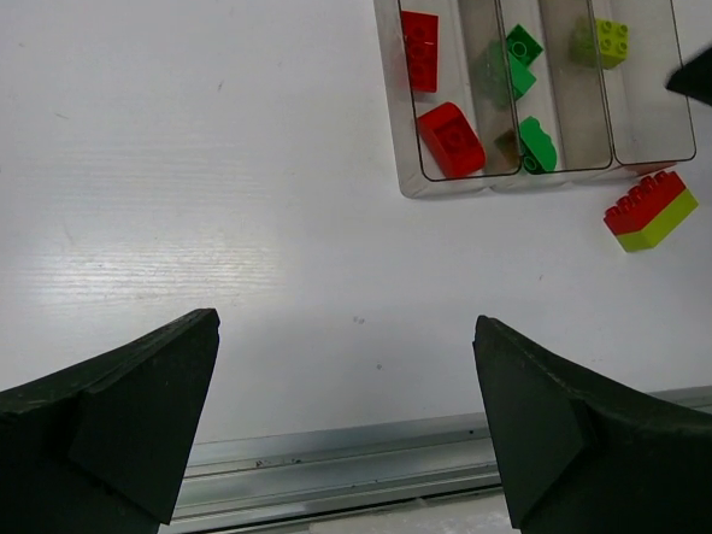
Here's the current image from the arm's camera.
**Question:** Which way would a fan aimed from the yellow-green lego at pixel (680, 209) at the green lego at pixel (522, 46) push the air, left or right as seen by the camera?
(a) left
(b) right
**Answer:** (a)

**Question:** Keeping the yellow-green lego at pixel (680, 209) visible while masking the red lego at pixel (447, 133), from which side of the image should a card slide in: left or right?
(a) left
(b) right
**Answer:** (a)

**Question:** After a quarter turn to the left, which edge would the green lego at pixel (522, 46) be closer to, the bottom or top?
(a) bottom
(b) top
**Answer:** (b)

